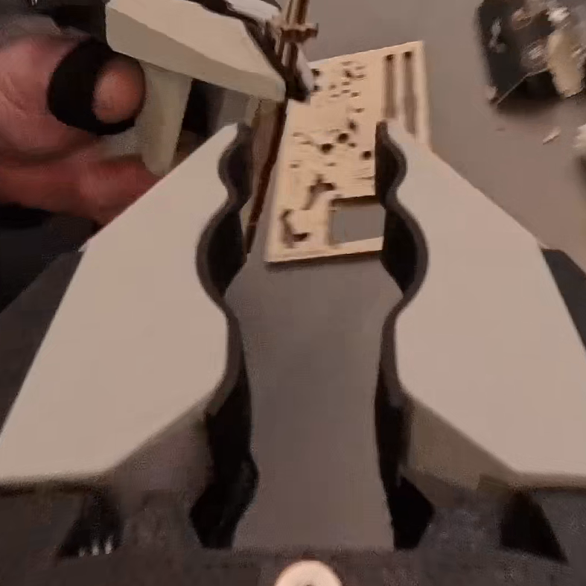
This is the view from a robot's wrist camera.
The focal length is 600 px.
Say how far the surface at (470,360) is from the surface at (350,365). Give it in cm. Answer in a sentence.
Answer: The direct distance between the surface at (470,360) and the surface at (350,365) works out to 21.1 cm.
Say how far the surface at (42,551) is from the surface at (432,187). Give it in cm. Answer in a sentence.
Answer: The direct distance between the surface at (42,551) and the surface at (432,187) works out to 7.8 cm.
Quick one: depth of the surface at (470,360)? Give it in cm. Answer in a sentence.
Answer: Looking through the camera, the surface at (470,360) is about 7.7 cm away.
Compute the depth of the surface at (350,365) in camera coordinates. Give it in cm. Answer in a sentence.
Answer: The z-distance from the camera to the surface at (350,365) is 28.7 cm.
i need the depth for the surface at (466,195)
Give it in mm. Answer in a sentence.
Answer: The distance between the lens and the surface at (466,195) is 104 mm.
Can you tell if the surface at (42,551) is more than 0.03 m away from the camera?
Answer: Yep.
